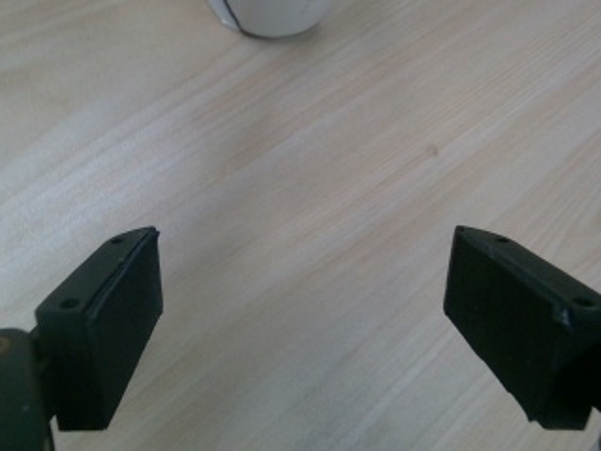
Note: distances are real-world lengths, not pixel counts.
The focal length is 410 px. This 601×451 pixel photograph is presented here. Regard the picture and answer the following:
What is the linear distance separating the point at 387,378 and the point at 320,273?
4.9 cm

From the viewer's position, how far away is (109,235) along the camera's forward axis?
5.29 inches

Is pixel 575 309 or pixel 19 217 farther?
pixel 19 217

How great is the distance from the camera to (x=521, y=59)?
212 mm

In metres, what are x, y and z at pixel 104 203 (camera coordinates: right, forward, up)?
(-0.068, 0.135, 0.007)

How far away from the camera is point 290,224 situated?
0.158 metres

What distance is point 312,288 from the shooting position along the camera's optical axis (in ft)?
0.516

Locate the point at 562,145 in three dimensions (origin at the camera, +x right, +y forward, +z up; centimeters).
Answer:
(13.0, 21.4, 4.0)

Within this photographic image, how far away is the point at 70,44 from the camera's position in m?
0.138

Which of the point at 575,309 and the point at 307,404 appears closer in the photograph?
the point at 575,309

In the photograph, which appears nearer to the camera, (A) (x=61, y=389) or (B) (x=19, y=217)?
(A) (x=61, y=389)

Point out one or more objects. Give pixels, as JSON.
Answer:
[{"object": "book", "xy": [271, 15]}]

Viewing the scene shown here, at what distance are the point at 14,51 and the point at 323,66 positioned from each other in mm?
116

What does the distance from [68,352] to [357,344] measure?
118 mm

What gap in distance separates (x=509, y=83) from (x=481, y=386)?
0.142 metres

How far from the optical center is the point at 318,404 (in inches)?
5.98

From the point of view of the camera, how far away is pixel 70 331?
2.41 inches

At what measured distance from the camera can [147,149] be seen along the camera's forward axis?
0.467 ft
